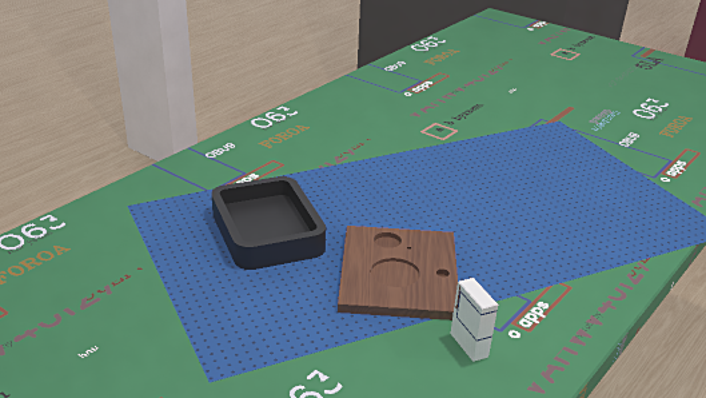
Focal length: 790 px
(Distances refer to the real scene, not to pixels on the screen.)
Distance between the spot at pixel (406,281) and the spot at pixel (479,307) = 4.6 inches
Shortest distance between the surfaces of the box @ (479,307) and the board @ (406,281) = 0.5 inches
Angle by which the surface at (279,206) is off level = 0 degrees
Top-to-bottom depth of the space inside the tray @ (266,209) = 0.7 inches
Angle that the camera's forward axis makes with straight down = 59 degrees
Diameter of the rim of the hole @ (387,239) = 1.1 inches
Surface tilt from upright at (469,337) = 0 degrees
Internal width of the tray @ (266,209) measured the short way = 2.9 inches
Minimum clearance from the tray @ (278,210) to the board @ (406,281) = 0.7 inches
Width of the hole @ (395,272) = 1.8 inches
